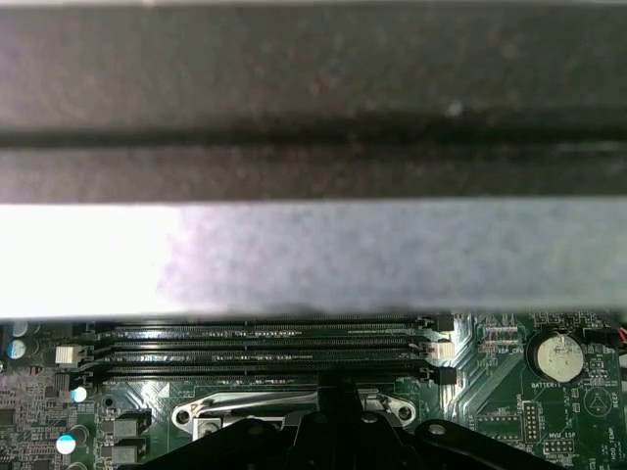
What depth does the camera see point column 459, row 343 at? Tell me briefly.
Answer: Point column 459, row 343 sits about 16.8 cm away.
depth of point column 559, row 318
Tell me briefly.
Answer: Close to 17.0 cm.
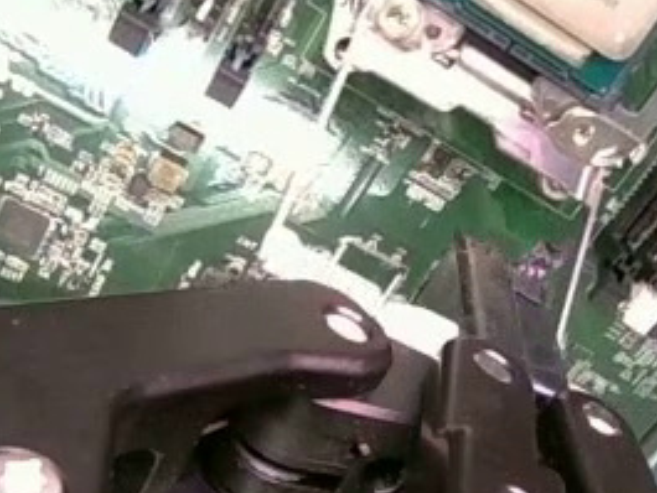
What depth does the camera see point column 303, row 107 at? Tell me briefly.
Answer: Point column 303, row 107 sits about 21.9 cm away.
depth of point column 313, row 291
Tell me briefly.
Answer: Close to 12.0 cm.
